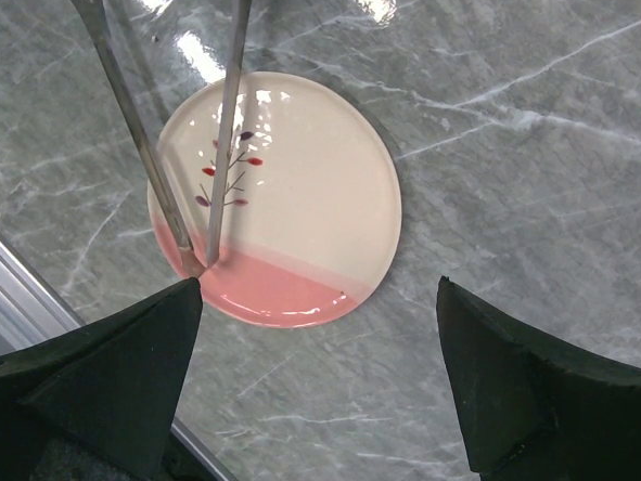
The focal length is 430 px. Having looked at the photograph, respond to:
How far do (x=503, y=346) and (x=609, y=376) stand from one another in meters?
0.024

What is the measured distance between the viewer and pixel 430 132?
310mm

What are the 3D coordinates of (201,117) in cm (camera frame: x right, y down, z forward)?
(-9.3, -9.6, 33.2)

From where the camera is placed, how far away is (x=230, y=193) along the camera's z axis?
348 millimetres

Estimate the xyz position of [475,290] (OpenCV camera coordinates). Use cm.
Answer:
(12.6, 4.1, 34.3)

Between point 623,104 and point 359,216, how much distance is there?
7.71 inches

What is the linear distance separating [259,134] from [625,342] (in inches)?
13.11

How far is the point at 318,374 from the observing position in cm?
40.1

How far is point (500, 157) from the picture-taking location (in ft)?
1.003

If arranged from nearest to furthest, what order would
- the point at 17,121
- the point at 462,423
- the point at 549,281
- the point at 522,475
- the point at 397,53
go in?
the point at 522,475
the point at 462,423
the point at 397,53
the point at 549,281
the point at 17,121

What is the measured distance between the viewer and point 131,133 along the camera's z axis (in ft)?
1.153

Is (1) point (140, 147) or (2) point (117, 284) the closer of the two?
(1) point (140, 147)

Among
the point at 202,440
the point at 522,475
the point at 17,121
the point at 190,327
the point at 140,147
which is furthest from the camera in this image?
the point at 202,440

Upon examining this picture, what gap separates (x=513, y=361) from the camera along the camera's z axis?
3.30 inches

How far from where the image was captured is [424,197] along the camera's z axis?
1.071 ft

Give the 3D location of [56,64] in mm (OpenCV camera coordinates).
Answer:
(-216, -145, 351)

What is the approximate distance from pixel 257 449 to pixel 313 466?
2.42 inches

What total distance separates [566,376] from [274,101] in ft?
0.948

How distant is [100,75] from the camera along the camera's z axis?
346mm

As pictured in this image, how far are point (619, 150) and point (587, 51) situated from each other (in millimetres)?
71

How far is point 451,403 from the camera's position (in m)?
0.383

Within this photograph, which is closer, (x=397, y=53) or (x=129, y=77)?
(x=397, y=53)

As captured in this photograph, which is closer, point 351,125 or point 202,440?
point 351,125
